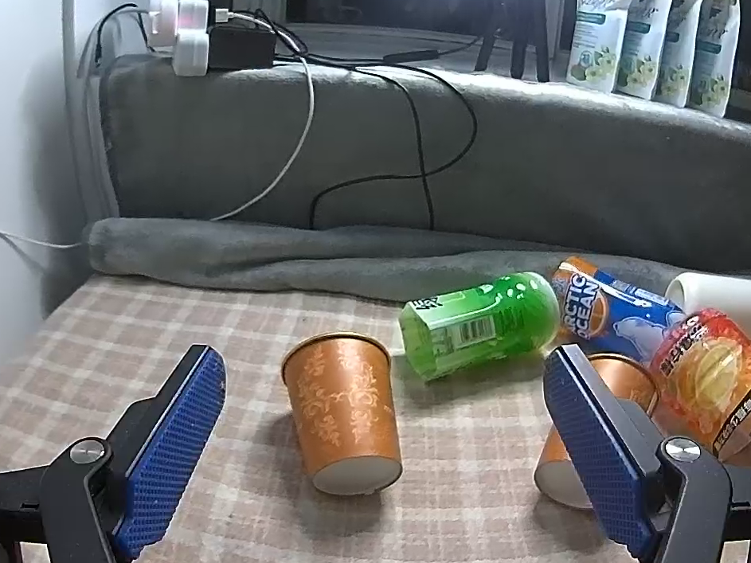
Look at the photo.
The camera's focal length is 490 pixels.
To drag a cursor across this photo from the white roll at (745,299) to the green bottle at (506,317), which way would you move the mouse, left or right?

left

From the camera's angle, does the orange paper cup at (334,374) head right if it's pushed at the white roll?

yes

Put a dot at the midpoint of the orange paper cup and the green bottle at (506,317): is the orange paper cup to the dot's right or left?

left

